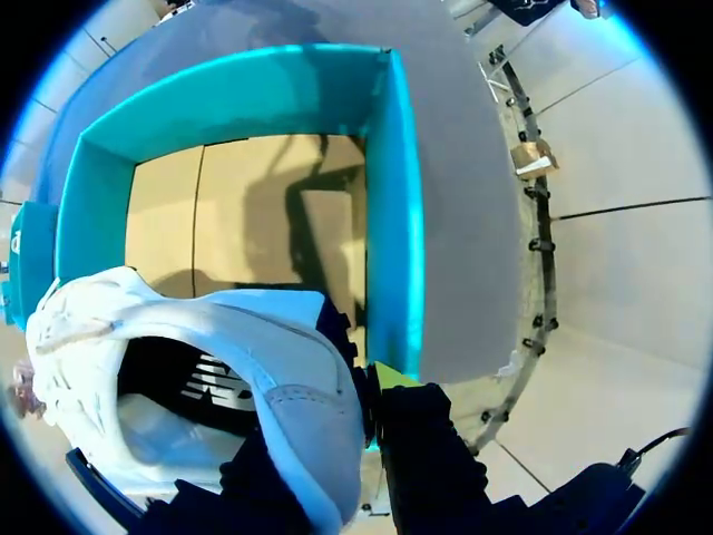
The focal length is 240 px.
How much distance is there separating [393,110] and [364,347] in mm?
238

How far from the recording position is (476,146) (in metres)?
0.28

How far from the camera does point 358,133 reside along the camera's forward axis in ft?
0.81

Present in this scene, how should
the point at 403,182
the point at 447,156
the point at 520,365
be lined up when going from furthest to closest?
the point at 520,365 → the point at 447,156 → the point at 403,182

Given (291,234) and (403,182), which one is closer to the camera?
(403,182)

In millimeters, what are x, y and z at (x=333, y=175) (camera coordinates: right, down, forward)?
(-24, -112, 254)

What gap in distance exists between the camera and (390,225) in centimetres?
16.5

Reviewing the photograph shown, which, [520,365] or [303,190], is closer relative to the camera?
[303,190]

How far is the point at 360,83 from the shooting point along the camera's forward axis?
0.16m

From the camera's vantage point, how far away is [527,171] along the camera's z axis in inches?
40.02

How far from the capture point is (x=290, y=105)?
0.19 m

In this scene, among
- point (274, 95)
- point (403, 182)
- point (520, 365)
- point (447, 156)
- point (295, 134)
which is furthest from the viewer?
point (520, 365)

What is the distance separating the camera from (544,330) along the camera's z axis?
1171 millimetres

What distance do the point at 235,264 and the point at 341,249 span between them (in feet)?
0.41

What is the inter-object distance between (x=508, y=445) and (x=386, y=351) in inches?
62.19

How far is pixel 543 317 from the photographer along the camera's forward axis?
3.831 ft

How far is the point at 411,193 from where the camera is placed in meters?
0.12

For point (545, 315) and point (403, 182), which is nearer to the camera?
point (403, 182)

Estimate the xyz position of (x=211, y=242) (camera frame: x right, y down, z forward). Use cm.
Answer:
(-17.0, -3.6, 24.2)

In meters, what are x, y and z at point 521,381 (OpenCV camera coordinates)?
(1.110, 0.721, 1.146)

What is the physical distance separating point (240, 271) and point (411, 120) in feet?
0.75

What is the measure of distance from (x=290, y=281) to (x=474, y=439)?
64.50 inches

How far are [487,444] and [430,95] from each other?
5.985 feet
